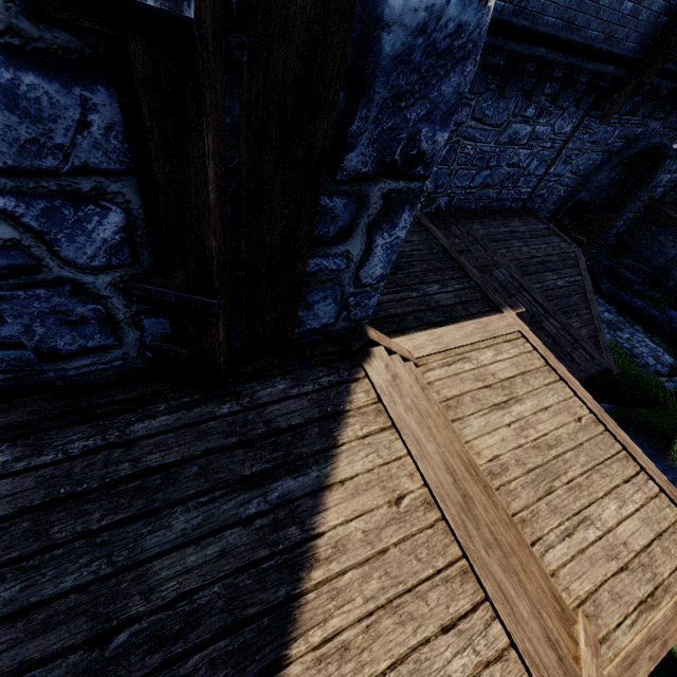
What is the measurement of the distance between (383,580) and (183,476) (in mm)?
1321

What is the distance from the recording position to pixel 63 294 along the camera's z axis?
1.67m

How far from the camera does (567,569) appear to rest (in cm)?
272

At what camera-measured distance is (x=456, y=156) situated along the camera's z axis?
918 cm

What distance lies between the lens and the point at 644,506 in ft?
10.6

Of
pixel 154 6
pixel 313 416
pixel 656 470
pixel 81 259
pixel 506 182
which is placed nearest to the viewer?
pixel 154 6

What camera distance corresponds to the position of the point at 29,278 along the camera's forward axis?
155 centimetres

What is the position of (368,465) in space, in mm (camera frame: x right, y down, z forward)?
(209, 882, 2342)

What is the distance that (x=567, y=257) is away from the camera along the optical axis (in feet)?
34.8

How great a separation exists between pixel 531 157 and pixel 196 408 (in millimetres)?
12209

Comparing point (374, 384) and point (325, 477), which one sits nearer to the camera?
point (325, 477)

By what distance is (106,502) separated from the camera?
1883 millimetres

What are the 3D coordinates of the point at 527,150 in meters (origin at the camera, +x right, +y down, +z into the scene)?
(5.63, -5.60, 10.10)

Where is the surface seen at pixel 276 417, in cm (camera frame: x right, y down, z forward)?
(-44, 56, 242)

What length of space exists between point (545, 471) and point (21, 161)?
4.18 meters

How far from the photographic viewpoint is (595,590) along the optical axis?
8.77ft

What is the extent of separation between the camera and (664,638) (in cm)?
253

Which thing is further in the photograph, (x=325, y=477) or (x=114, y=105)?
(x=325, y=477)

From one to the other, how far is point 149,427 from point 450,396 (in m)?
2.77

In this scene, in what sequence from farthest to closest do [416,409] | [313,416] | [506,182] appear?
[506,182] > [416,409] > [313,416]

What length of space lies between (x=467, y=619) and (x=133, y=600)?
1.77m

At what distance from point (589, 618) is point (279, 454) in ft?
8.66
